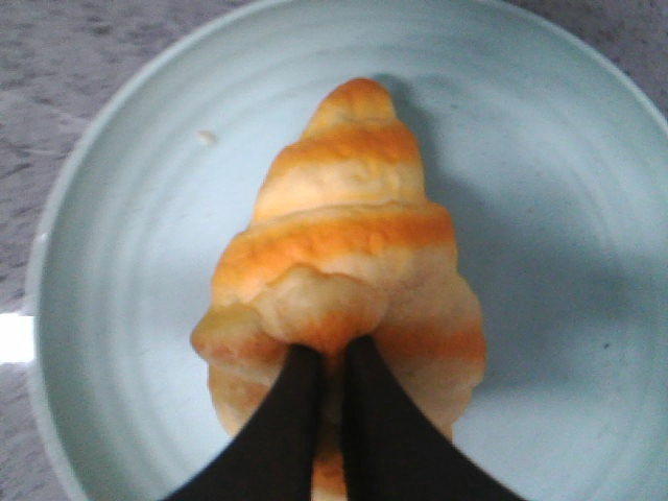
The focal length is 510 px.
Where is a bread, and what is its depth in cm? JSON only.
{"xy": [344, 255], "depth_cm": 11.7}
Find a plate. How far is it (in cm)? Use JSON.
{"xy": [546, 146], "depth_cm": 16.3}
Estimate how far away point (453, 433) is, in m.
0.173
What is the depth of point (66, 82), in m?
0.163
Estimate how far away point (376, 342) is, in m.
0.115
